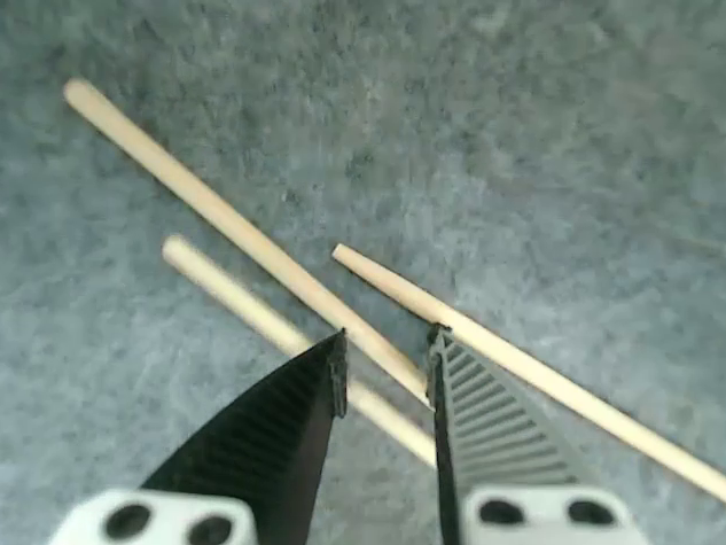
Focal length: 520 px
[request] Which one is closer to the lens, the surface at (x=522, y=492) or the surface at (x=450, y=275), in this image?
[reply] The surface at (x=522, y=492).
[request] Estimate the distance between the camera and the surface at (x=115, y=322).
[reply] 12.9 centimetres.
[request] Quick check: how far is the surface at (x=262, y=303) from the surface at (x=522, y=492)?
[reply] 7.3 centimetres.
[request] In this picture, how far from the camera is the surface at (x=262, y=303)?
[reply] 12.6 centimetres.
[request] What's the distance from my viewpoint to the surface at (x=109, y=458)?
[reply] 13.9 centimetres.
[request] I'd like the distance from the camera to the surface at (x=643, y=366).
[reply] 12.9 centimetres.
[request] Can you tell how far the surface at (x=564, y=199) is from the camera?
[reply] 11.8 centimetres.
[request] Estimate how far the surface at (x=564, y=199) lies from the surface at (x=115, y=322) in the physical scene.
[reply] 11.2 centimetres.
